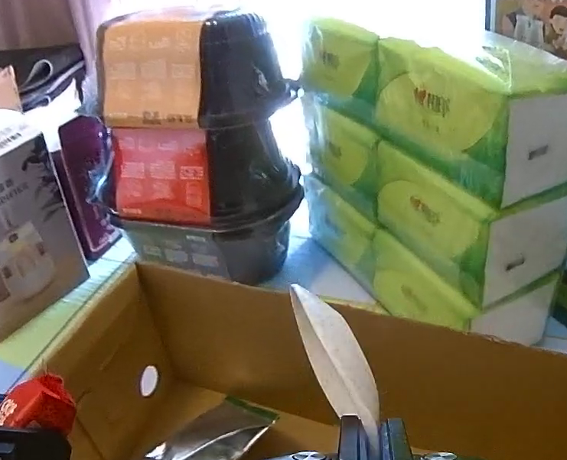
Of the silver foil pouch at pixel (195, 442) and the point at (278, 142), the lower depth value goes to the silver foil pouch at pixel (195, 442).
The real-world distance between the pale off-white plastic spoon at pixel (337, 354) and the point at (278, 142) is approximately 403 mm.
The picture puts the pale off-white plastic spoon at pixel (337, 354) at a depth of 141 mm.
